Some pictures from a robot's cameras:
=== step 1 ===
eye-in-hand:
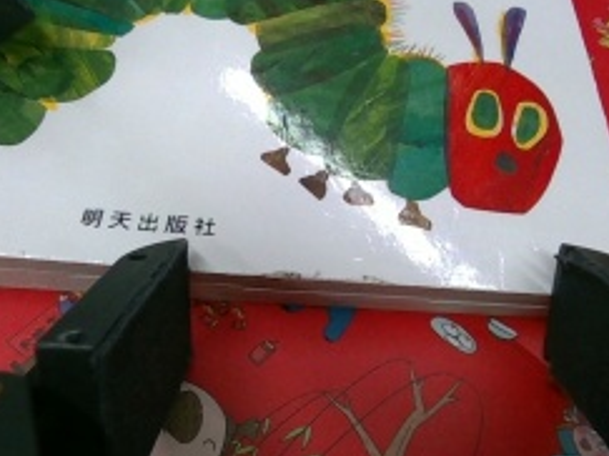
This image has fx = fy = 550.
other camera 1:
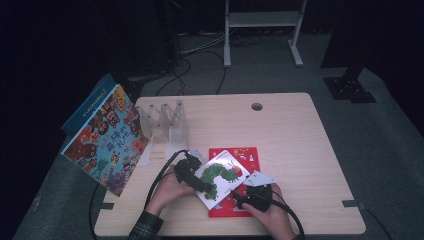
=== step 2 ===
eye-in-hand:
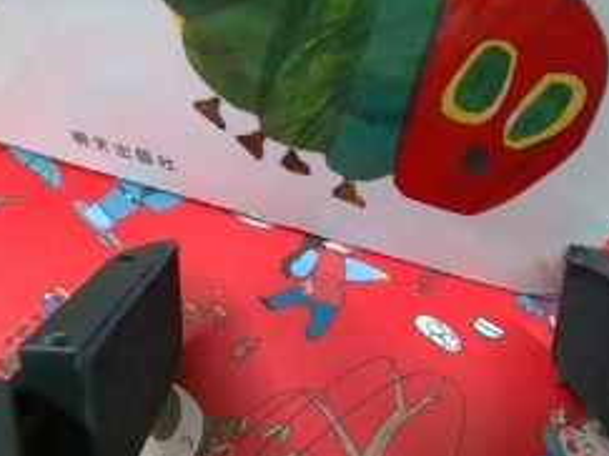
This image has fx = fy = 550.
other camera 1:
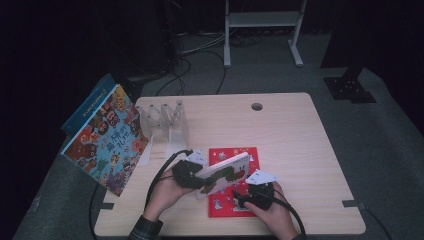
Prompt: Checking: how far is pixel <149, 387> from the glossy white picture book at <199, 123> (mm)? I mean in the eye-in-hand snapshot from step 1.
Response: Approx. 52 millimetres.

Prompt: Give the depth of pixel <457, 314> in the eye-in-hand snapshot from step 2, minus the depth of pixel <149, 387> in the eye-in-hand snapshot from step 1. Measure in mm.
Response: 36 millimetres.

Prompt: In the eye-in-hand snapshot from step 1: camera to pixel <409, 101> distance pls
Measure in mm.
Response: Approx. 110 millimetres.

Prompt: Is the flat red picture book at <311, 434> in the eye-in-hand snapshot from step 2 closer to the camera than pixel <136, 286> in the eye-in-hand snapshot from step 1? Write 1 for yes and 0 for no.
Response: 0

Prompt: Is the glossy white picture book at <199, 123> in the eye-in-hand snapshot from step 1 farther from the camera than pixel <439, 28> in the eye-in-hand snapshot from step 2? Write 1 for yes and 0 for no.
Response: 1

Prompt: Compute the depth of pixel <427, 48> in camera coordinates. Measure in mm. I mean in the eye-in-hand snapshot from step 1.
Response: Approx. 122 millimetres.

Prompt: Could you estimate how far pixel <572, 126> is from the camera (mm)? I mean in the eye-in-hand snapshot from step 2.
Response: Approx. 73 millimetres.

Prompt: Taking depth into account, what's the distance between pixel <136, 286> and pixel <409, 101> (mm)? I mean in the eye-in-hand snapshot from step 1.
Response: Approx. 67 millimetres.

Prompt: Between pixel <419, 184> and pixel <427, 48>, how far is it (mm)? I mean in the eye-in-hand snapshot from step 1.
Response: Approx. 40 millimetres.

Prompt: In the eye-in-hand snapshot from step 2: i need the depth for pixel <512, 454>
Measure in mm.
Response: Approx. 92 millimetres.

